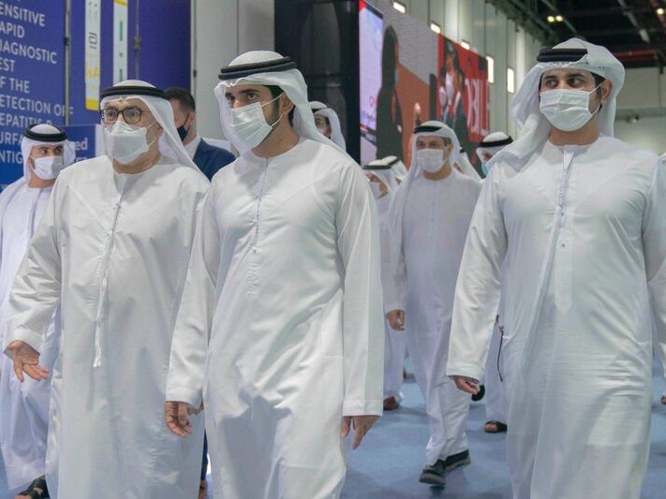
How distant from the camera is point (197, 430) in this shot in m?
3.52

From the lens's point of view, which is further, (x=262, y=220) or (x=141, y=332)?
(x=141, y=332)

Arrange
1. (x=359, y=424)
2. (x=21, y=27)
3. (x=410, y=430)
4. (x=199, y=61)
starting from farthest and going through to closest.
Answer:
(x=199, y=61)
(x=21, y=27)
(x=410, y=430)
(x=359, y=424)

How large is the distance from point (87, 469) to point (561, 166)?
1.80m

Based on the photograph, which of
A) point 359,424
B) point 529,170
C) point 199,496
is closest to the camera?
point 359,424

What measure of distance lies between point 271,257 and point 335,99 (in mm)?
8417

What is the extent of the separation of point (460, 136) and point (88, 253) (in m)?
12.8

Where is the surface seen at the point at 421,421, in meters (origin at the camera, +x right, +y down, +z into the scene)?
(0.58, 1.13, 6.91)

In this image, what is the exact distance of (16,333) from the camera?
3.48 metres

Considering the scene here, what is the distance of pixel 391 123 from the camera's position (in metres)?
12.6

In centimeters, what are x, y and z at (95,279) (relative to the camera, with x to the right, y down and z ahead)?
(-78, 10, 347)

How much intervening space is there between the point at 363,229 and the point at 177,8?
7165 mm

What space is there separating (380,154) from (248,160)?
30.3ft

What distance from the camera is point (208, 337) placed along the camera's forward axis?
3.01 m

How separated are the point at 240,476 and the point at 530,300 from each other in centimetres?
99

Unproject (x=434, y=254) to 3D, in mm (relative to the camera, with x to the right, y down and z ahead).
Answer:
(532, 25, 5553)

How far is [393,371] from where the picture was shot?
296 inches

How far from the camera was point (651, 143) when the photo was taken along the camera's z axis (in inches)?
1053

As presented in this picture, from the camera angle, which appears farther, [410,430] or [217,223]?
[410,430]

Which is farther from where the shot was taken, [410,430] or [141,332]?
[410,430]

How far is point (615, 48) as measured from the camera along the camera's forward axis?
991 inches

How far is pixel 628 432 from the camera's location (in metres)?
3.01

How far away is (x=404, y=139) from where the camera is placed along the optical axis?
43.7 ft
